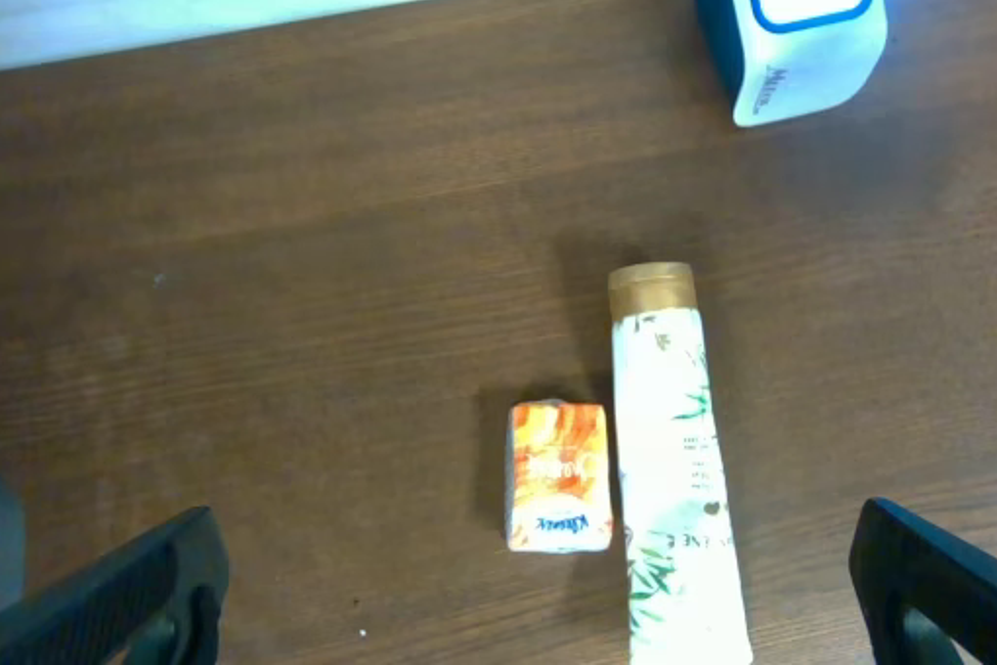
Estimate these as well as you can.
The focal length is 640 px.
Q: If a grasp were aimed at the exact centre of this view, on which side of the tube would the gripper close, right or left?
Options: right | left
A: left
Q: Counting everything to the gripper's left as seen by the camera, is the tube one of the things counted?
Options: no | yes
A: no
